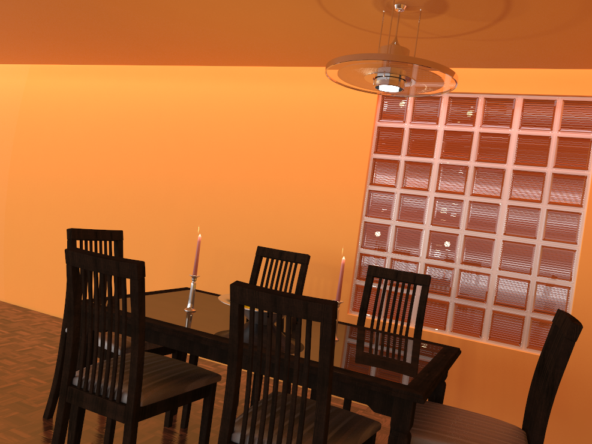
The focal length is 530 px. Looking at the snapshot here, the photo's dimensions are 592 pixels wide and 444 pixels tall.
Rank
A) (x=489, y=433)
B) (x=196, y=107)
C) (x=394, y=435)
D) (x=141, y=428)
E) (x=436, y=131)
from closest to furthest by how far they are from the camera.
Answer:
(x=394, y=435) < (x=489, y=433) < (x=141, y=428) < (x=436, y=131) < (x=196, y=107)

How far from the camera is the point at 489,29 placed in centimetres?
185

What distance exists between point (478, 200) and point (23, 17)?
7.70 feet

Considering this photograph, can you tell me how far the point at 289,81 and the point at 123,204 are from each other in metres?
1.44

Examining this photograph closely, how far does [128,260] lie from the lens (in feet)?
4.88

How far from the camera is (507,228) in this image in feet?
8.64

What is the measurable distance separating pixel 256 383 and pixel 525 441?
33.5 inches

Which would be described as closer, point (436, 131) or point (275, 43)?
point (275, 43)

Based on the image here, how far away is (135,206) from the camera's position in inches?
142

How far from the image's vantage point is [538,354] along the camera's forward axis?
2.55 m

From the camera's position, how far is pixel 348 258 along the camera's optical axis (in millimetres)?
2956

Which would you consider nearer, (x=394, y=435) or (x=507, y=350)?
(x=394, y=435)

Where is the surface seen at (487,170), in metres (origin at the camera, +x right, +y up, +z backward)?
(0.97, 0.26, -2.69)

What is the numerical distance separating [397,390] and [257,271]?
134 centimetres

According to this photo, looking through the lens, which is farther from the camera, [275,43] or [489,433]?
[275,43]

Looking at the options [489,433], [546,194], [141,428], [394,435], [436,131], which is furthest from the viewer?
[436,131]

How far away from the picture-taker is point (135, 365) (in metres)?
1.51

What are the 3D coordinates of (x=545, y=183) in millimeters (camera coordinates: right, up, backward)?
(1203, 187, -2566)

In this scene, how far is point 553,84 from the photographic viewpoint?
8.40 feet

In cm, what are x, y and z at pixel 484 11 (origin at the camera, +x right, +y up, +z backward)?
(61, 68, -171)

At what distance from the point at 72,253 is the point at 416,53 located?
155 cm

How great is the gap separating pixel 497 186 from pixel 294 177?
1118 millimetres

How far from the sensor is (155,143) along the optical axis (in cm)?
355
